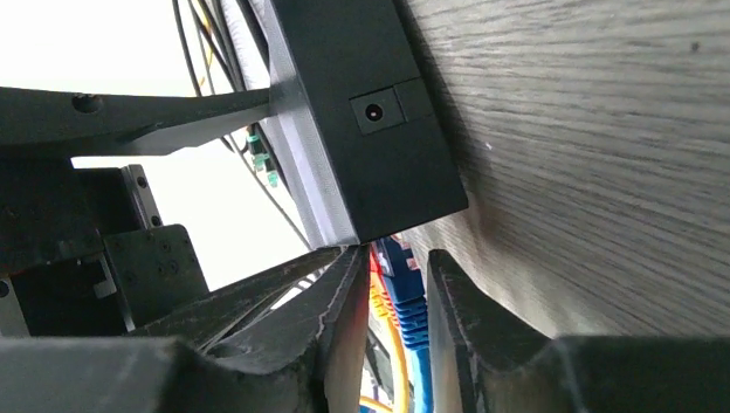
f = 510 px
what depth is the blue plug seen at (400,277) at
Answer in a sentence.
In camera coordinates, the blue plug seen at (400,277) has a depth of 14.4 cm.
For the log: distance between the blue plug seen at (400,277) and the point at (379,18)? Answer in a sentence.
In the real scene, the blue plug seen at (400,277) and the point at (379,18) are separated by 7.0 cm, point to point.
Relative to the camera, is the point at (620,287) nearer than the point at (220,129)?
Yes.
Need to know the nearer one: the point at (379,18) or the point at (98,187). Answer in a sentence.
Out of the point at (379,18) and the point at (98,187), closest to the camera is the point at (379,18).
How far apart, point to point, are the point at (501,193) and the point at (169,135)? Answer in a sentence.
The distance from the point at (501,193) to the point at (169,135) is 14.9 cm.
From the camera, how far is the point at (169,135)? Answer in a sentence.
The point at (169,135) appears at a camera distance of 21.3 cm.
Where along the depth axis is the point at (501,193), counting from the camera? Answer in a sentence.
Relative to the camera, the point at (501,193) sits at a depth of 12.0 cm.
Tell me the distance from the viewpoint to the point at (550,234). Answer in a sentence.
The photo places the point at (550,234) at a depth of 10.7 cm.
